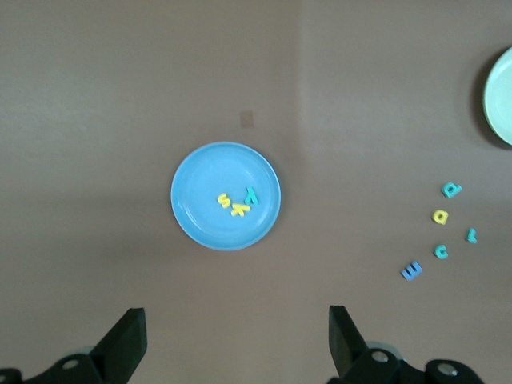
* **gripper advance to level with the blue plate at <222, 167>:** 417 millimeters
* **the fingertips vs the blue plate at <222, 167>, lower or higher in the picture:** lower
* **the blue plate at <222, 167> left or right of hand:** left
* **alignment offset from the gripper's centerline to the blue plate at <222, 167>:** left by 56 millimeters, then up by 77 millimeters
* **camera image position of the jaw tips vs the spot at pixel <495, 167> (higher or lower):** lower
